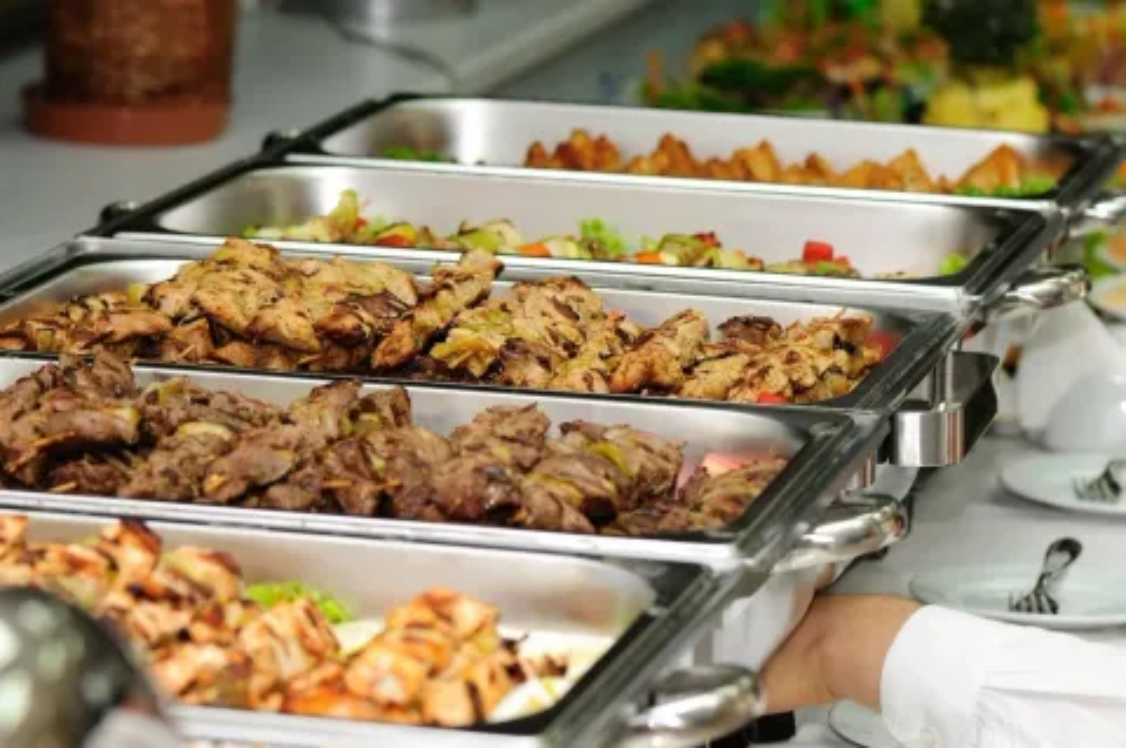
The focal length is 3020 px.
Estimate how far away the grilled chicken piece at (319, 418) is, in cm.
241.7
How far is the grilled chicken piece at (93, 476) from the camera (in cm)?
227.0
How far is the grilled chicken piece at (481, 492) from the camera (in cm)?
217.3
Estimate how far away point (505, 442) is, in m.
2.36
